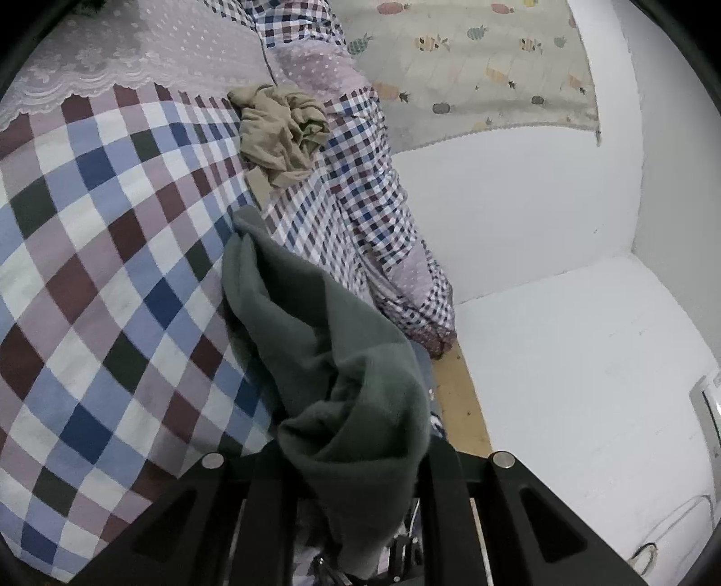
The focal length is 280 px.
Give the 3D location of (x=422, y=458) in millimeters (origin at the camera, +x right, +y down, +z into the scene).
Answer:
(20, 43, 73)

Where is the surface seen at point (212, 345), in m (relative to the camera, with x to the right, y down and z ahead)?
(-0.100, 0.023, 0.176)

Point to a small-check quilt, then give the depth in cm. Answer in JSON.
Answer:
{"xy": [360, 180], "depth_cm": 81.9}

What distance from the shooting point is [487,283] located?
1.722 meters

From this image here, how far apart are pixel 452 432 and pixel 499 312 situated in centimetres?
89.9

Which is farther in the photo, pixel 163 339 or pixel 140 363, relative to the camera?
pixel 163 339

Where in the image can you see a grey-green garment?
(315, 342)

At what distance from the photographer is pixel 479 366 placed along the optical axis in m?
1.454

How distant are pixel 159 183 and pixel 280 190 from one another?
30.5cm

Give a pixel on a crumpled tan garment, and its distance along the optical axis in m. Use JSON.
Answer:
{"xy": [280, 131], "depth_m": 0.316}

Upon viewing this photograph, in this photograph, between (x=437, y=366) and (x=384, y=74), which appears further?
(x=437, y=366)

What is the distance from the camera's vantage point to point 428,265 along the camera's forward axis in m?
1.239

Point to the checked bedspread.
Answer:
(104, 252)

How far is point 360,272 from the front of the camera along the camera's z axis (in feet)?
3.324

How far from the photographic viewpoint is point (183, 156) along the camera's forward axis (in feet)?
0.533

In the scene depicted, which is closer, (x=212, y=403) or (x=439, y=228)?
(x=212, y=403)

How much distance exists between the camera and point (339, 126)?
0.679m

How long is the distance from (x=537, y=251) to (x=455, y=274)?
2.072ft

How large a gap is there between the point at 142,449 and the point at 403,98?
1427 mm

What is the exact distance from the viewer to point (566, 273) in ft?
5.478

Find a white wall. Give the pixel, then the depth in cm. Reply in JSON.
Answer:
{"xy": [517, 203], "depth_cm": 132.7}

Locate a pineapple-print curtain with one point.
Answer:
[473,59]

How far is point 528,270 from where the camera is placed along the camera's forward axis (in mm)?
1648
